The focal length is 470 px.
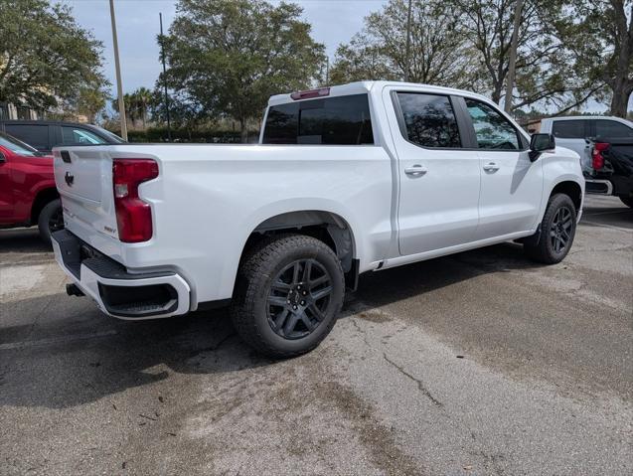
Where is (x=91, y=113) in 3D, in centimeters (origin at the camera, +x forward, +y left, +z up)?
(3641, 1731, 958)

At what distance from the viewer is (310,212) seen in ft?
10.7

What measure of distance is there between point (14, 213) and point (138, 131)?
38.2m

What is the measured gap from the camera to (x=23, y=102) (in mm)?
21406

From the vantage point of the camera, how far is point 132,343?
11.4 ft

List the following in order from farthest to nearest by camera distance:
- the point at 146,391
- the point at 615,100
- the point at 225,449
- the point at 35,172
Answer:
the point at 615,100, the point at 35,172, the point at 146,391, the point at 225,449

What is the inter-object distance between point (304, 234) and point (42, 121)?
6.31 meters

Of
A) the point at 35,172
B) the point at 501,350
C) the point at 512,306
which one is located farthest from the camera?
the point at 35,172

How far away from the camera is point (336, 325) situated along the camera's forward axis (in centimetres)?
382

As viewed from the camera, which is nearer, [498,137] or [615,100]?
[498,137]

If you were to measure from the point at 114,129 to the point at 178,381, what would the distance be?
4236 centimetres

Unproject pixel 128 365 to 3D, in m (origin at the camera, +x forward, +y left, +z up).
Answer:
(3.15, 1.25, -0.85)

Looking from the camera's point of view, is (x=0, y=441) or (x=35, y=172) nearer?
(x=0, y=441)

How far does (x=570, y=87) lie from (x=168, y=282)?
2965 centimetres

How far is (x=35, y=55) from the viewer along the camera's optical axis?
1856 centimetres

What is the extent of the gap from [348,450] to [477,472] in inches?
23.6

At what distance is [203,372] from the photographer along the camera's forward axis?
121 inches

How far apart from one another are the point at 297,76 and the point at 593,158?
23.5m

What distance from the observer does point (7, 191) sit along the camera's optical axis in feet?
19.8

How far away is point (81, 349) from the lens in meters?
3.41

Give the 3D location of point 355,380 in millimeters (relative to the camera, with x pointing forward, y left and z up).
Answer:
(2969, -244, -893)

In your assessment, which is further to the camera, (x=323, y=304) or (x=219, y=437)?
(x=323, y=304)

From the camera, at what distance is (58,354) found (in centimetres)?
333
